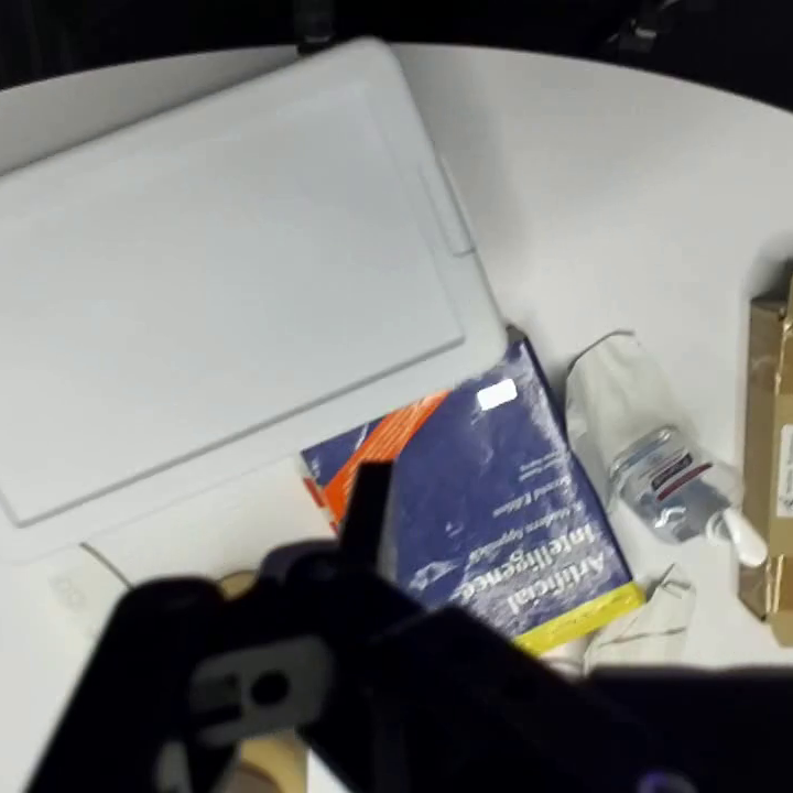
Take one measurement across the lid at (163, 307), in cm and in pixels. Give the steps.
Physical size ≈ 20.0 cm
Endpoints: (96, 140), (231, 476)
Size in the image = sqrt((231 - 96)^2 + (476 - 140)^2) = 362 px
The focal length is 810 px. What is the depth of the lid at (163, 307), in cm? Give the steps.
Distance = focal length * physical size / size in the image = 810 * 20.0 / 362 = 44.8 cm
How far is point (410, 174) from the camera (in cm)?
46.4
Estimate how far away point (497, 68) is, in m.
0.573
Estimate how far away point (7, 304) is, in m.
0.444
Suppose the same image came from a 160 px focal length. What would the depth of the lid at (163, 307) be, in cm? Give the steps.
Distance = focal length * physical size / size in the image = 160 * 20.0 / 362 = 8.8 cm
